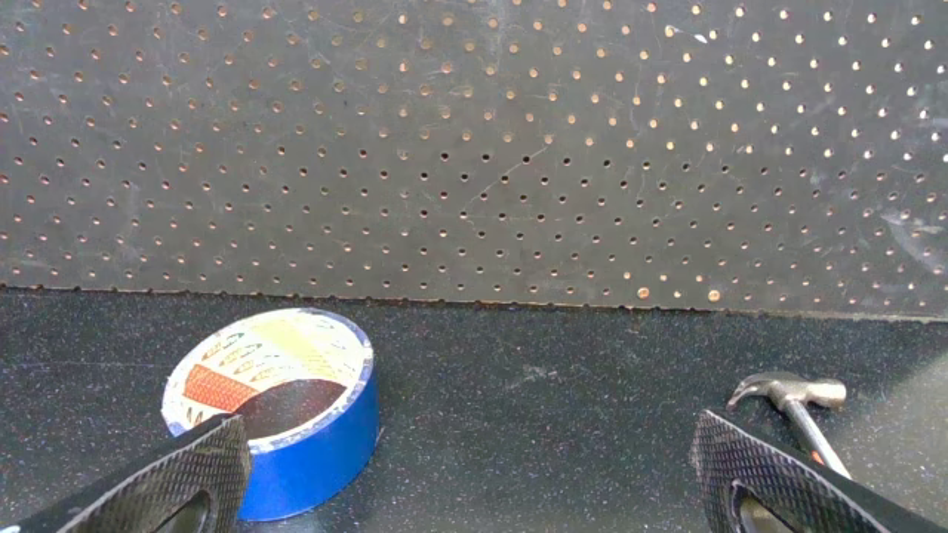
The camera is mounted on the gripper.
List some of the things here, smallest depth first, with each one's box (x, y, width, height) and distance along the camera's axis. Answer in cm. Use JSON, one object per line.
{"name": "blue tape roll", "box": [161, 308, 218, 213], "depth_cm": 20.3}
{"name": "metal claw hammer", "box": [727, 372, 125, 106], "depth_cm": 26.9}

